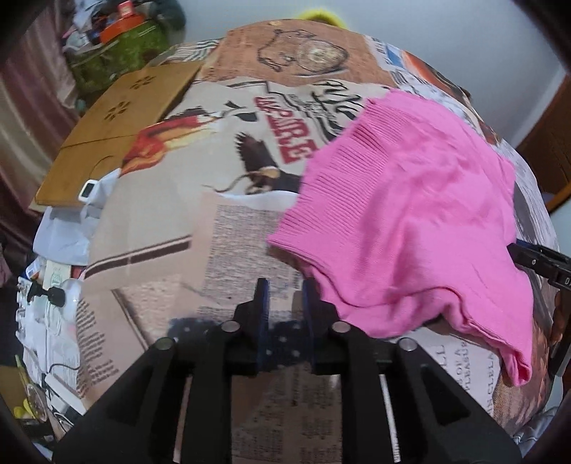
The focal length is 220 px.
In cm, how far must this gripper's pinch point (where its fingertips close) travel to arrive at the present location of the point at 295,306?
1.7

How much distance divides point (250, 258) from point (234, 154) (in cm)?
11.0

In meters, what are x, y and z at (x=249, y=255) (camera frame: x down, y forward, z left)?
(0.019, 0.164, 0.028)

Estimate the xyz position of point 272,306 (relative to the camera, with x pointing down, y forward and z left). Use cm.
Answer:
(5.0, 13.8, 0.9)

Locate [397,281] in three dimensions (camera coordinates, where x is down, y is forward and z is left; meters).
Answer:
(0.034, 0.130, -0.073)

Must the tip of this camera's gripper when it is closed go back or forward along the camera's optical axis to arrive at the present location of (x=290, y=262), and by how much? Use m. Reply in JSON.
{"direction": "forward", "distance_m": 0.028}

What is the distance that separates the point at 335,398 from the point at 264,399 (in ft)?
0.131

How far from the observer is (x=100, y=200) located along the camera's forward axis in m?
0.241

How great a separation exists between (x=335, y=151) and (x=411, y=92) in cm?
32.3

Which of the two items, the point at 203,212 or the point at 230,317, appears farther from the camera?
the point at 203,212

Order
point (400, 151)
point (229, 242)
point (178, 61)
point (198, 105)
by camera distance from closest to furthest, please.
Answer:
point (229, 242), point (400, 151), point (198, 105), point (178, 61)

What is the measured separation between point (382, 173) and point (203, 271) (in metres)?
0.172

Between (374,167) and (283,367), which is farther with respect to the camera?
(374,167)

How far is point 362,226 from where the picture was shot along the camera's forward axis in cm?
15.2

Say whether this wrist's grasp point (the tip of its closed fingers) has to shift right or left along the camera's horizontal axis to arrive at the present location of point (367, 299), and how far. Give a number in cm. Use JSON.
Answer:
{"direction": "right", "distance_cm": 5.1}

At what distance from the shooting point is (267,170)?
0.197 meters

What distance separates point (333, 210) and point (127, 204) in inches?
7.82

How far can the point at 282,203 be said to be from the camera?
18.2cm

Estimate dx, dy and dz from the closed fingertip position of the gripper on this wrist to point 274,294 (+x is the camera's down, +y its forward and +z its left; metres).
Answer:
(0.009, 0.012, 0.008)

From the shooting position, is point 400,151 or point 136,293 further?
point 400,151

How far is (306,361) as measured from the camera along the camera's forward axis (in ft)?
0.360

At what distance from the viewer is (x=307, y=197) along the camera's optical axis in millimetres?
157

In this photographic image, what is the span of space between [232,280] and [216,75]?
0.410 metres

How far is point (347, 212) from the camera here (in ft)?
0.511

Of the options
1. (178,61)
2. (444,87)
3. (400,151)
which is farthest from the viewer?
(178,61)

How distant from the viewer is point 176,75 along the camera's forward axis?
16.59 inches

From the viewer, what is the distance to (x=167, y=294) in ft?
0.480
